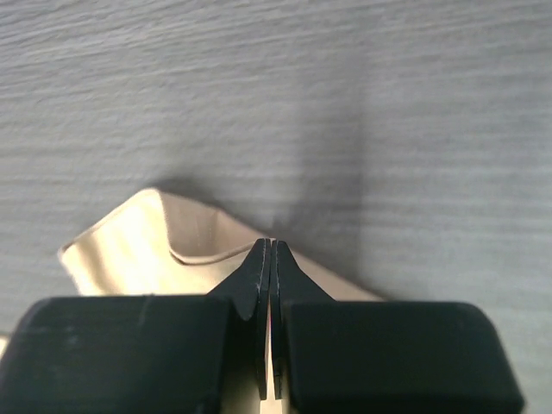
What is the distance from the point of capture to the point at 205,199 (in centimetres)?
17.2

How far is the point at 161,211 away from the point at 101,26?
101 mm

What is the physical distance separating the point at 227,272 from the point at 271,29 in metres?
0.115

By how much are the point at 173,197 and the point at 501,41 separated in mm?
154

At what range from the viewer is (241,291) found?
86mm

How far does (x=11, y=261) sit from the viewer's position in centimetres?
22.8

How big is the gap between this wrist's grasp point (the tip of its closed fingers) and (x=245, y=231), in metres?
0.022

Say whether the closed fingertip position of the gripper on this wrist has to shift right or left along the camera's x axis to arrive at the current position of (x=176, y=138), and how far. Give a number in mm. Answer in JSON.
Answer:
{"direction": "left", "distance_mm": 48}

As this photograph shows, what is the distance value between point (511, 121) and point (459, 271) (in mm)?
62

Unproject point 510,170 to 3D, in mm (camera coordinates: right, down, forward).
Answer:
(90, -14, 129)

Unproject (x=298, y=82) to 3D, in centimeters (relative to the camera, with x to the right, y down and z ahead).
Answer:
(0.9, -5.4, 14.8)

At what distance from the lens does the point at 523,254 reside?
0.434 ft

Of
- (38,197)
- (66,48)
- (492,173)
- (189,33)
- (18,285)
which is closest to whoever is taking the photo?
(492,173)

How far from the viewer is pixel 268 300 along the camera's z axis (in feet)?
0.266

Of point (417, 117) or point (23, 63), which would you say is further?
point (23, 63)

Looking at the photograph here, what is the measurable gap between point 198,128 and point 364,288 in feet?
0.362

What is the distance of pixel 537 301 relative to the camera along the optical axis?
0.134 metres

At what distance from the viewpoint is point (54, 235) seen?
0.211 m

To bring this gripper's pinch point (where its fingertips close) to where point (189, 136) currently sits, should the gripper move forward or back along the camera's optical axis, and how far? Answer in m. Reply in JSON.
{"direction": "forward", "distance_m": 0.020}

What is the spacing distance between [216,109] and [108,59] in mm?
69

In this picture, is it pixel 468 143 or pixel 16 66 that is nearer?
pixel 468 143

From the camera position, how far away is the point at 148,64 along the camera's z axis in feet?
0.553

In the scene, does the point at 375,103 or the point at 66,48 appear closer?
the point at 375,103

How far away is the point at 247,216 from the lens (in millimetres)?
166

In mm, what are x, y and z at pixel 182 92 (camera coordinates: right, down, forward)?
(-47, -56, 166)

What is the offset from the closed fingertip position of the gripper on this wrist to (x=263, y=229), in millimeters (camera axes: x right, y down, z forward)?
(-4, -7, 16)

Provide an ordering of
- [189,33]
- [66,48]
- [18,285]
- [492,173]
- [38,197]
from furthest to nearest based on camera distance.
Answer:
1. [18,285]
2. [38,197]
3. [66,48]
4. [189,33]
5. [492,173]
